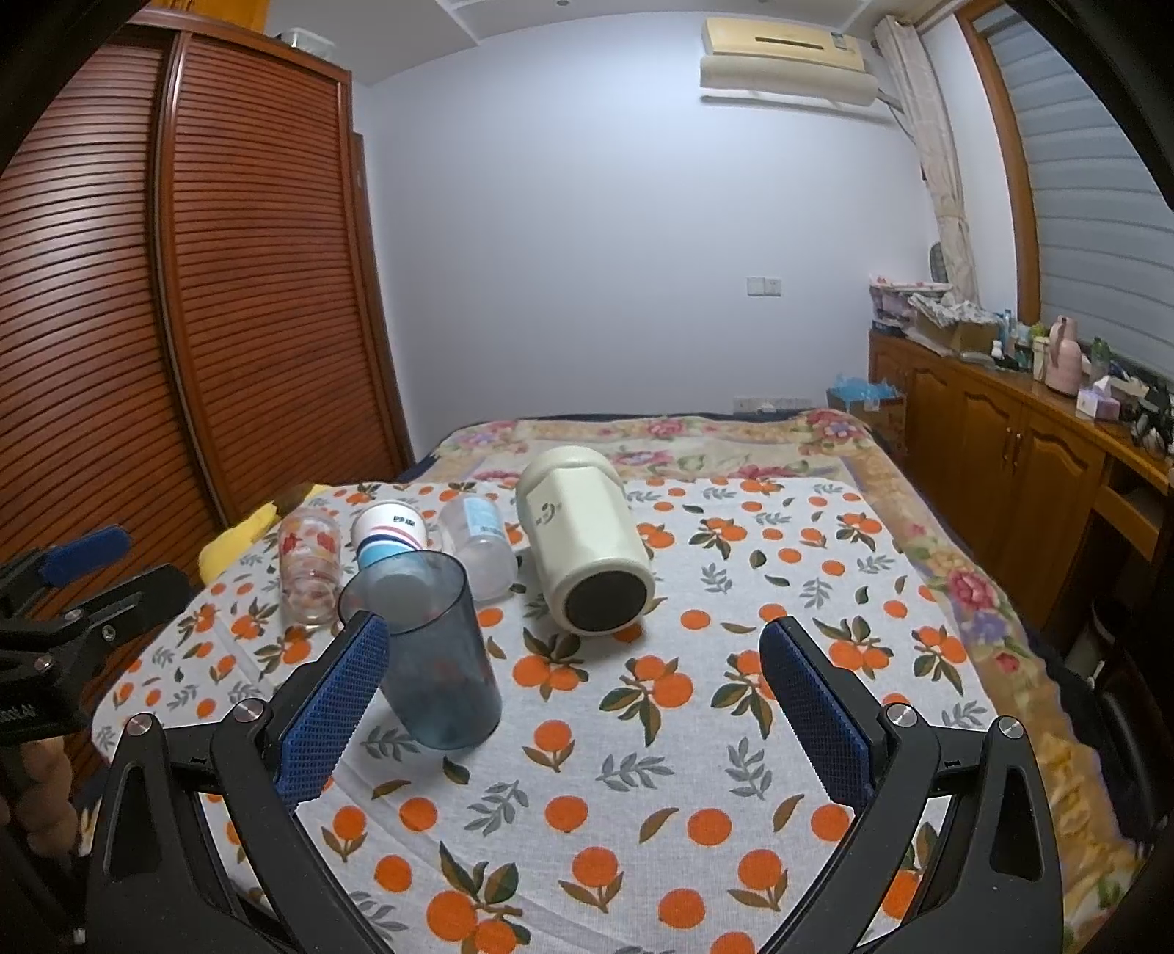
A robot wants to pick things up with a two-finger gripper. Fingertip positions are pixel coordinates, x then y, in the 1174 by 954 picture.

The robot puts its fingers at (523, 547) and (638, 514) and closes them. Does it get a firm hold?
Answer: Yes

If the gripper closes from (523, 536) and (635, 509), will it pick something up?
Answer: Yes

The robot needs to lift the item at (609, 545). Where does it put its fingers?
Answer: [[519, 539], [641, 520]]

